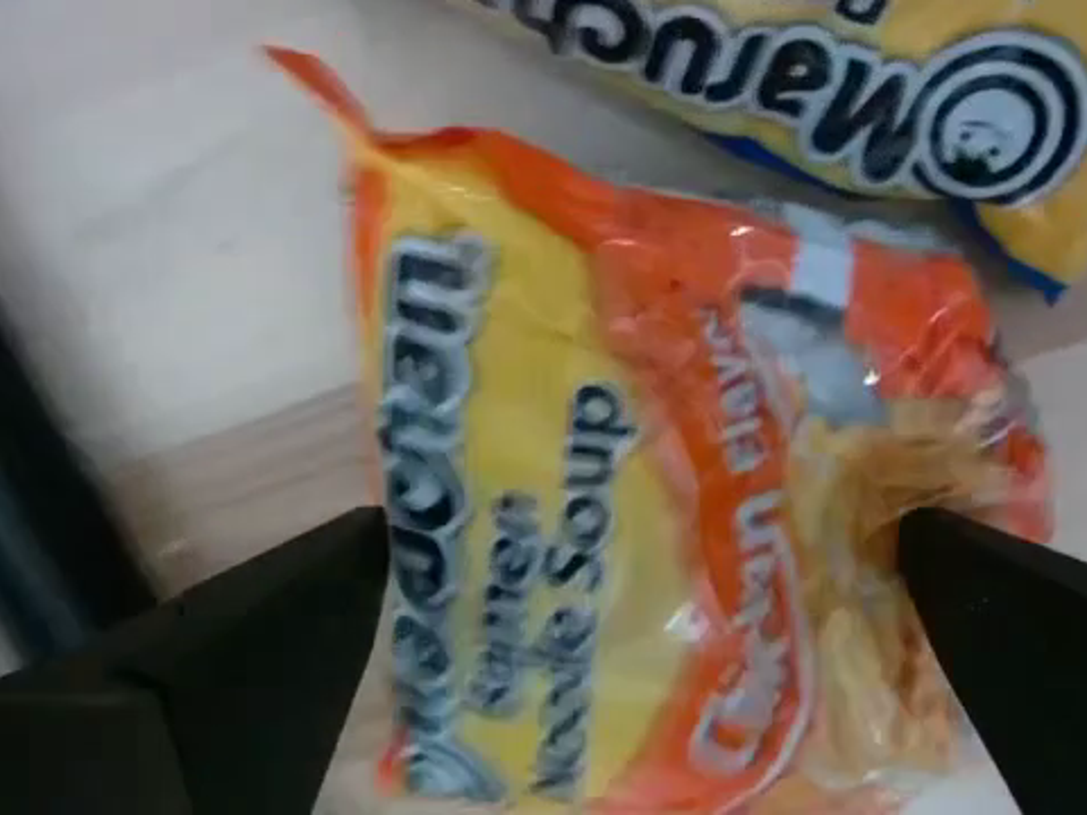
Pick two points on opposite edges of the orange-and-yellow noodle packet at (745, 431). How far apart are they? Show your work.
Physical span ≈ 9.2 cm
Edges: (377, 431), (1038, 431)
Apparent span = 1038 - 377 = 661 px
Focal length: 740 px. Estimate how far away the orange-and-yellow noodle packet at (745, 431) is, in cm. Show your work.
Depth = focal length · physical span / apparent span = 740 · 9.2 / 661 = 10.3 cm
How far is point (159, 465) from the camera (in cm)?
15.6
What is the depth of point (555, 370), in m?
0.10
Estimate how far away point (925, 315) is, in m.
0.10
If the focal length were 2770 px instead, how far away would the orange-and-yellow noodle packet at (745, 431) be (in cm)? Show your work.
Depth = focal length · physical span / apparent span = 2770 · 9.2 / 661 = 38.6 cm
